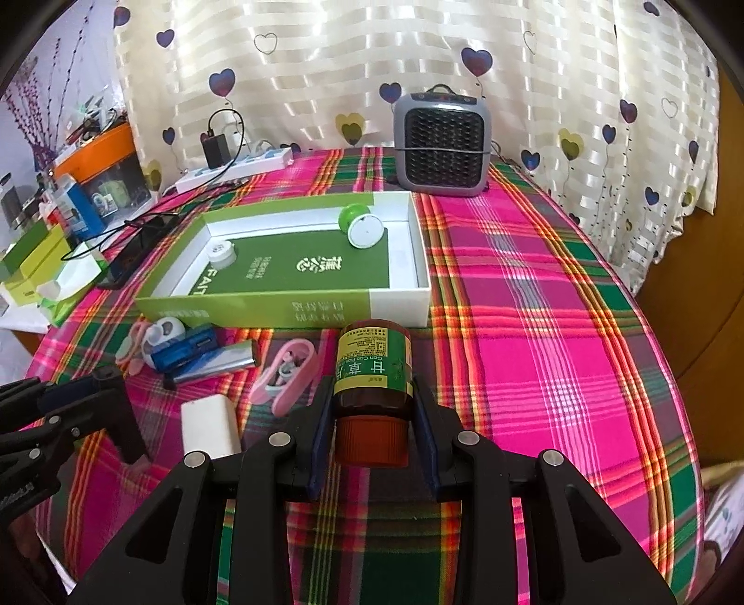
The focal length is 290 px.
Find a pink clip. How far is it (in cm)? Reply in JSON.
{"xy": [293, 370], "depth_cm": 16.2}
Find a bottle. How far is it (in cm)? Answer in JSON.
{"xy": [373, 389], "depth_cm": 9.7}
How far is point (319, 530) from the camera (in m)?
0.11
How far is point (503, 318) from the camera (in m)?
0.19
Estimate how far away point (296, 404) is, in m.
0.16
